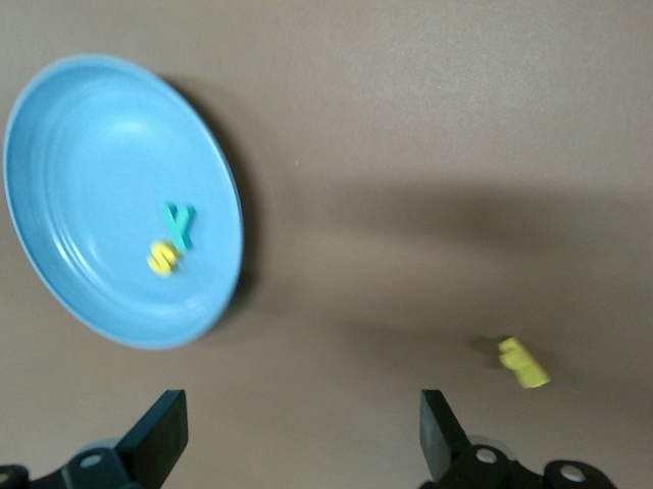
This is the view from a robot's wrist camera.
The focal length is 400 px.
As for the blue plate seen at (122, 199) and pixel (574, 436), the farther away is the blue plate seen at (122, 199).
